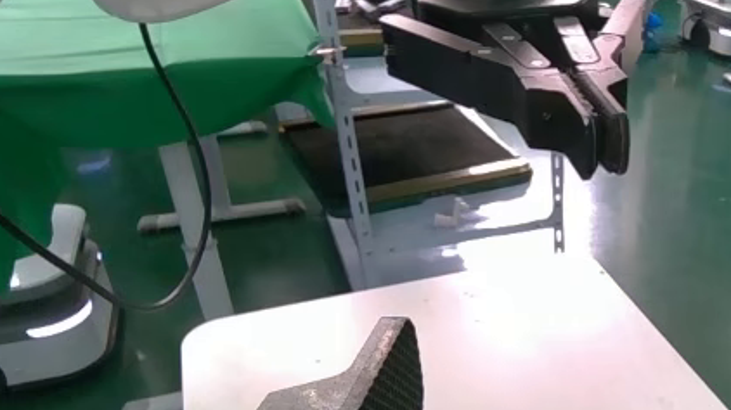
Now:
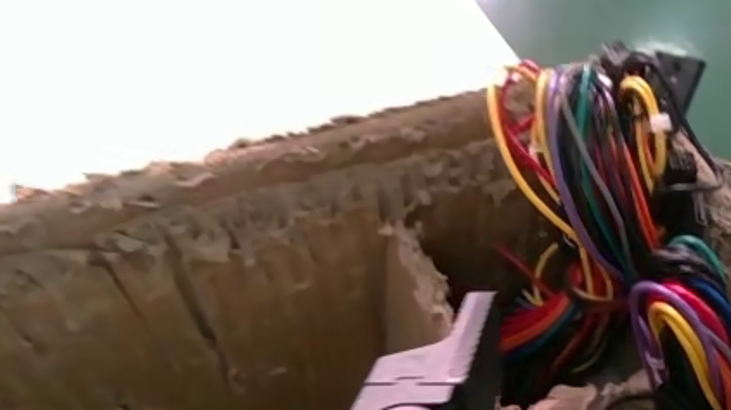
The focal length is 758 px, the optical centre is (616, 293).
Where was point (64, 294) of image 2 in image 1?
out of view
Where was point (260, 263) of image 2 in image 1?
out of view
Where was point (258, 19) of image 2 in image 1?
[552, 384]
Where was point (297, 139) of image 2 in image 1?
out of view
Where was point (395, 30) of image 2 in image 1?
[646, 390]
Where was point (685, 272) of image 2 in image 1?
out of view
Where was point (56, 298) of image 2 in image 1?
out of view
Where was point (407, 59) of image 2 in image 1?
out of view
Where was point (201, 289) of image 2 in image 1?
out of view
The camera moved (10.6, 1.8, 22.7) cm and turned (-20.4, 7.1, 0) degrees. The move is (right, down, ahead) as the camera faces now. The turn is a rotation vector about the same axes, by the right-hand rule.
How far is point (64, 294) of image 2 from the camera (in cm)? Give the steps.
Same point in image 1: out of view, so can't triangulate
Estimated depth ≈ 19.5 cm
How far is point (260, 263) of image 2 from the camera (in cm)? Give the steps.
Same point in image 1: out of view, so can't triangulate
Estimated depth ≈ 21.9 cm
